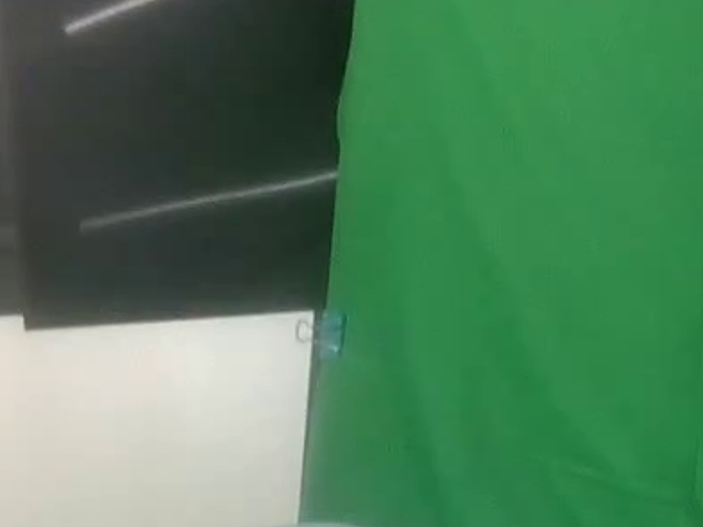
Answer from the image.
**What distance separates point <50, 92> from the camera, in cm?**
about 116.6cm

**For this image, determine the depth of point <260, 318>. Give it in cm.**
about 122.3cm

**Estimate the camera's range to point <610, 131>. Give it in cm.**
about 91.0cm

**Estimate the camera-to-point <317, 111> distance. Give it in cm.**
about 112.7cm

